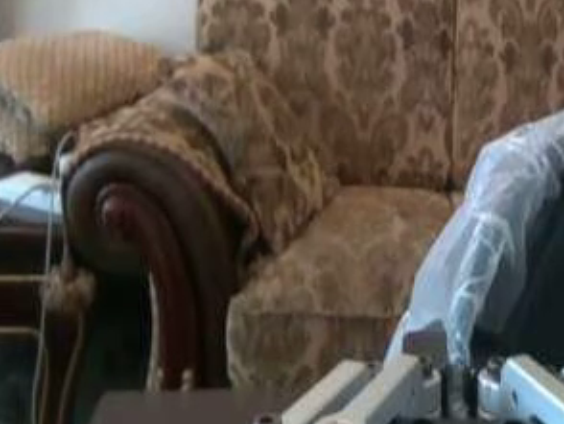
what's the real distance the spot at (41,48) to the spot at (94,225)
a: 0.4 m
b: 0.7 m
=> b
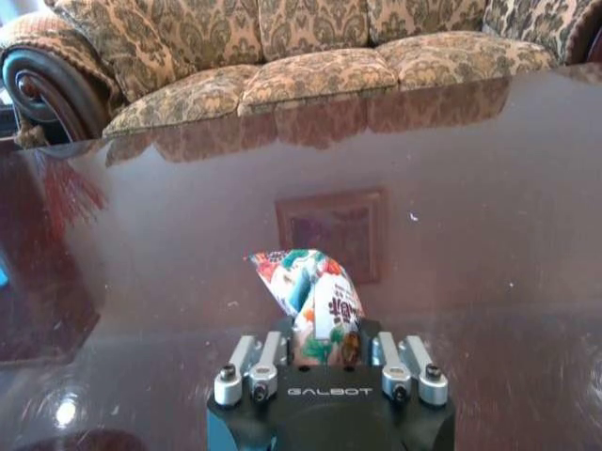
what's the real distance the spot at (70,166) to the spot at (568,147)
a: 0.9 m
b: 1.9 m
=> a
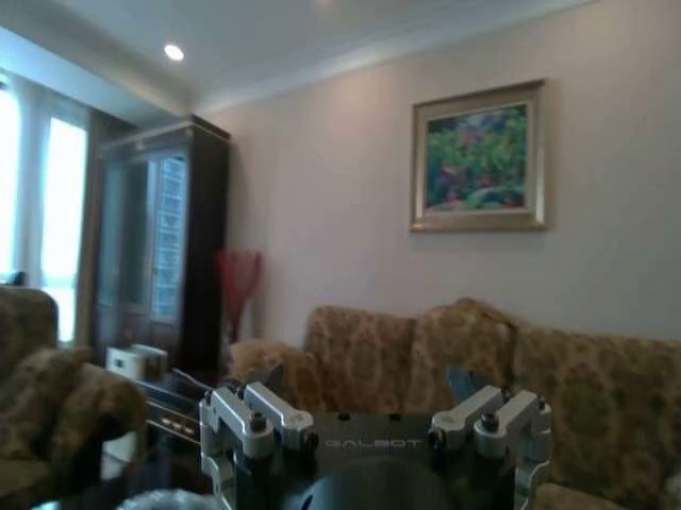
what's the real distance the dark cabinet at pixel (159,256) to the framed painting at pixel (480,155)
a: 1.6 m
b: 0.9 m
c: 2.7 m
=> c
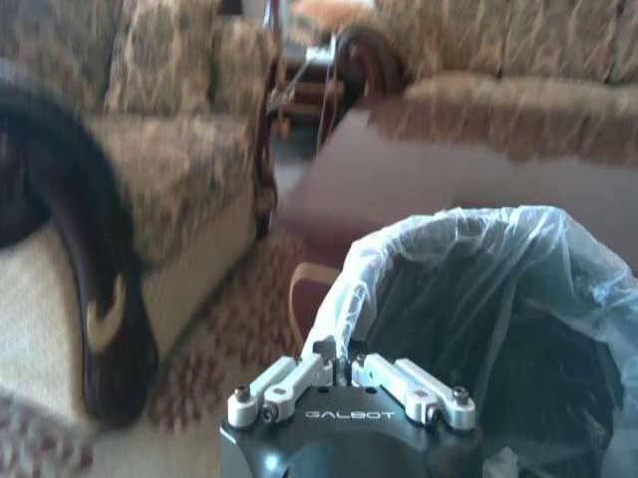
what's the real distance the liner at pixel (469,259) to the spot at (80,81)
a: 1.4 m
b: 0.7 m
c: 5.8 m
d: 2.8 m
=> a
